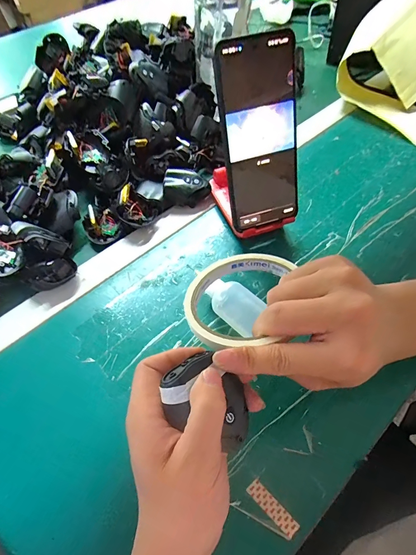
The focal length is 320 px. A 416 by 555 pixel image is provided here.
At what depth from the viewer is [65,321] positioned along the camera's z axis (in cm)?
31.8

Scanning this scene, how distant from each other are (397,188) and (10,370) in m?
0.52

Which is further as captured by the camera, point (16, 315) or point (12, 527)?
point (16, 315)

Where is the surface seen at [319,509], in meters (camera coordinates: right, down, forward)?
(0.087, 0.181, 0.217)

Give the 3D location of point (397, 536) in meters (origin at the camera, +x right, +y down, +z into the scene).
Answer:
(0.227, 0.311, 0.332)

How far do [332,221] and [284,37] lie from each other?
7.49 inches

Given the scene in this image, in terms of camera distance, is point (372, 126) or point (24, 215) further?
point (372, 126)

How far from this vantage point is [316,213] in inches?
16.69

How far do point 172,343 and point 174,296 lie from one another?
59mm

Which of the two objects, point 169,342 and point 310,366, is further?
point 169,342

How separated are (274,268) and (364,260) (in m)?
0.18

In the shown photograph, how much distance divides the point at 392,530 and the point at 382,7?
2.707 ft

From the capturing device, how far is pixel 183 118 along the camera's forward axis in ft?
1.67

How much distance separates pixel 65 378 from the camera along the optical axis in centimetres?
27.9

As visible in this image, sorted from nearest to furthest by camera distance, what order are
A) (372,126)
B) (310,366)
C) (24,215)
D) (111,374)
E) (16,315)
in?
(310,366) → (111,374) → (16,315) → (24,215) → (372,126)

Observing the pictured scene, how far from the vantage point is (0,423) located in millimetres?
249

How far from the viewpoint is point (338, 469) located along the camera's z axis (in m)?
0.23

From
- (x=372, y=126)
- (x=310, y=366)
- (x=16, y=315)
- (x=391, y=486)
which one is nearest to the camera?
(x=310, y=366)

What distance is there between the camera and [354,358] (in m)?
0.17

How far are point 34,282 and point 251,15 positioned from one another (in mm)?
861

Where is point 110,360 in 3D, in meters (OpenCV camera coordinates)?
(-0.095, 0.083, 0.292)

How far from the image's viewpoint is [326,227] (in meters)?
0.41

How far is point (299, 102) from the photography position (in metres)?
0.63
